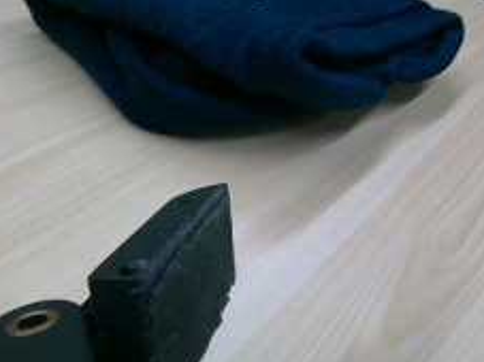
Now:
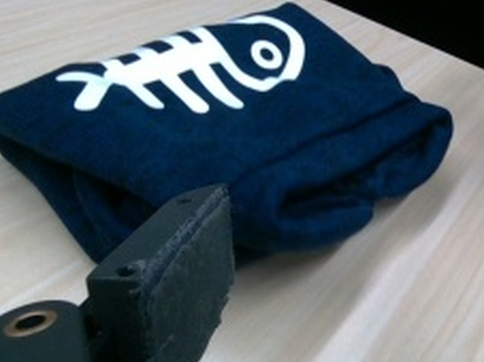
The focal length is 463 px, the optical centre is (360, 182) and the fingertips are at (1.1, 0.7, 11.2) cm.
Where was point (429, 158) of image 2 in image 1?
[440, 55]
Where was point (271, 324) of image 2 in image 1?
[288, 179]
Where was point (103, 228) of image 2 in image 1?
[135, 76]
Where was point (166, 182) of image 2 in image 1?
[196, 29]
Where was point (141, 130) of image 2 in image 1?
out of view
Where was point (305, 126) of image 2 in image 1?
[324, 14]
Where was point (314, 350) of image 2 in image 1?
[327, 202]
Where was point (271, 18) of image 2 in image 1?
out of view
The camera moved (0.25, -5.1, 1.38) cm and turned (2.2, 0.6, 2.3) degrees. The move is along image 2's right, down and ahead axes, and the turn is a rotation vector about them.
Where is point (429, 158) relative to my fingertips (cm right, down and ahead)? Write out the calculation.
Same point in image 1: (440, 55)
Lens distortion: small
Without the rotation = (440, 55) rotated by (-2.2, -0.6, -2.3) degrees = (430, 71)
Disparity in y = 71 - 158 = -87 px
Pixels from centre = 71 - 182 = -111 px
Depth = (focal length * move down - pixels from centre * move ahead) / disparity = (463 * (-5.1) - (-111) * 1.38) / (-87) = (-2361.3 - (-153.18)) / (-87) = -2208.12 / (-87) = 25.4 cm
Right of the camera = (x - centre x) * depth / focal length = (429 - 360) * 25.4 / 463 = 3.8 cm
Down from the camera = (y - centre y) * depth / focal length = (158 - 182) * 25.4 / 463 = -1.3 cm
Offset = (right, down, depth) - fingertips = (3.8, -1.3, 25.4) - (1.1, 0.7, 11.2) = (2.7, -2.0, 14.2) cm
Between the fingers? no
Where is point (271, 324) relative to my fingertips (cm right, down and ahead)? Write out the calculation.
Same point in image 1: (288, 179)
Lens distortion: small
Without the rotation = (288, 179) rotated by (-2.2, -0.6, -2.3) degrees = (283, 200)
Disparity in y = 200 - 324 = -124 px
Pixels from centre = 200 - 182 = 18 px
Depth = (focal length * move down - pixels from centre * move ahead) / disparity = (463 * (-5.1) - 18 * 1.38) / (-124) = (-2361.3 - 24.84) / (-124) = -2386.14 / (-124) = 19.2 cm
Right of the camera = (x - centre x) * depth / focal length = (271 - 360) * 19.2 / 463 = -3.7 cm
Down from the camera = (y - centre y) * depth / focal length = (324 - 182) * 19.2 / 463 = 5.9 cm
Offset = (right, down, depth) - fingertips = (-3.7, 5.9, 19.2) - (1.1, 0.7, 11.2) = (-4.8, 5.2, 8.0) cm
Between the fingers? no
